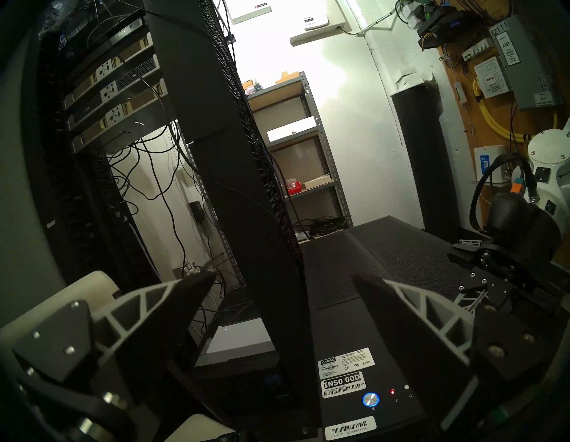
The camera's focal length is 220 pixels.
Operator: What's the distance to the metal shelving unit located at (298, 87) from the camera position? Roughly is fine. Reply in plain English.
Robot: The camera is 1.43 m from the metal shelving unit located at (298, 87).
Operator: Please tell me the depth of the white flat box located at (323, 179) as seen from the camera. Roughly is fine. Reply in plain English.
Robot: That's 1.46 m.
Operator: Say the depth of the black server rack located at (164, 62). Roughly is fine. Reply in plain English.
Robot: It's roughly 0.45 m from the lens.
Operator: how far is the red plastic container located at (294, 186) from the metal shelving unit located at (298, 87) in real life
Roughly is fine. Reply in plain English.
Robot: Around 0.69 m.
